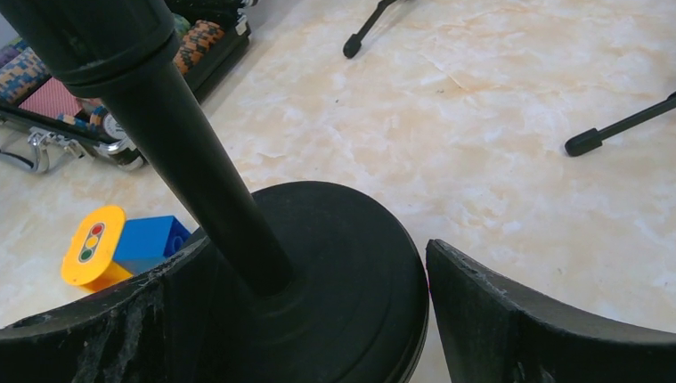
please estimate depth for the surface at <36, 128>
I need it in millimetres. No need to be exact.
approx. 350 millimeters
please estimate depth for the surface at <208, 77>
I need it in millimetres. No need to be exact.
approx. 385 millimeters
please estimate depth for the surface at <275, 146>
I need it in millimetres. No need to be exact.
approx. 335 millimeters
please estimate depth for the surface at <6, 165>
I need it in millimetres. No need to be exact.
approx. 386 millimeters
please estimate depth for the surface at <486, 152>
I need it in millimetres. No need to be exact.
approx. 293 millimeters
